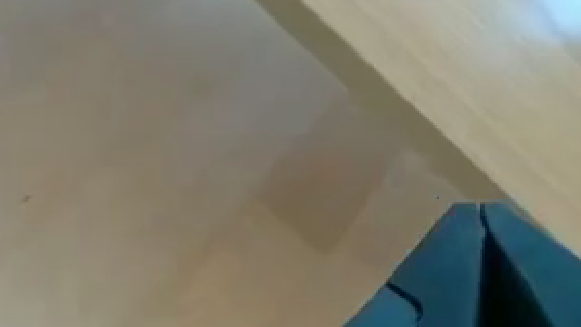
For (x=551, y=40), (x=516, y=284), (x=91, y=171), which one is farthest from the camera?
(x=91, y=171)

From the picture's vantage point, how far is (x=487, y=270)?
83 millimetres

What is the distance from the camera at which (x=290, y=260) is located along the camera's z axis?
308 millimetres

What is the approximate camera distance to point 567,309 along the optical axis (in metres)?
0.07

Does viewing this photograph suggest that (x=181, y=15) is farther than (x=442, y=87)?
Yes

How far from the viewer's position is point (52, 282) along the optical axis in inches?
10.35

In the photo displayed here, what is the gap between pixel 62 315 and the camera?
260 millimetres

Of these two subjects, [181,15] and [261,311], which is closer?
[261,311]

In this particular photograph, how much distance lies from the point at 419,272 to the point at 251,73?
279mm

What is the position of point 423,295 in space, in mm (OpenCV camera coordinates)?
(15, 14, 71)

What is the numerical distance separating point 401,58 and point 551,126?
5.5 cm

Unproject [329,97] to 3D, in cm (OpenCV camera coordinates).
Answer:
(2.2, -3.6, 36.4)

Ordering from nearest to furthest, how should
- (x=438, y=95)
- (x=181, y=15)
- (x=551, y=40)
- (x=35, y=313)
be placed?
(x=438, y=95) < (x=551, y=40) < (x=35, y=313) < (x=181, y=15)

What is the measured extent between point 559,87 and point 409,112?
0.07 metres

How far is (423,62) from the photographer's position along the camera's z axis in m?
0.18

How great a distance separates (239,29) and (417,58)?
19.2 centimetres

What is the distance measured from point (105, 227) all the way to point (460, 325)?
23.3 centimetres

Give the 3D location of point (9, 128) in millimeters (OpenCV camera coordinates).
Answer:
(-108, -14, 283)

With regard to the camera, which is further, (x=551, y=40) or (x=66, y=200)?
(x=66, y=200)

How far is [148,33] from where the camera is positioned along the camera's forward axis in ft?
1.09

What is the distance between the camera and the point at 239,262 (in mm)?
298

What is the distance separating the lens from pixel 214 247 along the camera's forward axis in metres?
0.30

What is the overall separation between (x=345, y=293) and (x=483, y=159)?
153 millimetres
